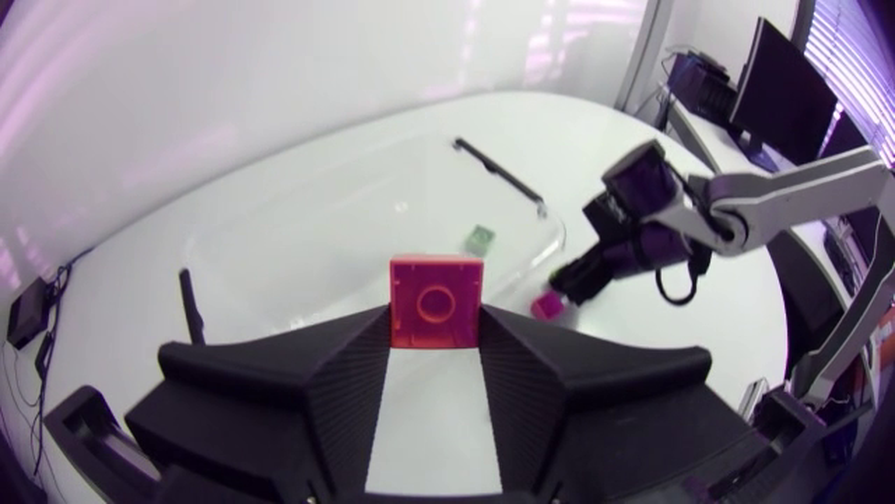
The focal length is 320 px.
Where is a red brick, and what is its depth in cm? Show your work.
Pixel: (437, 297)
Edges: (389, 303), (480, 303)
Apparent size = 480 - 389 = 91 px
Physical size: about 3.0 cm
Distance from the camera = focal length * physical size / apparent size = 320 * 3.0 / 91 = 10.5 cm
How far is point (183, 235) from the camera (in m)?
0.432
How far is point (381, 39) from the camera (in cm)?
54.2
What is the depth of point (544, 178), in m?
0.550
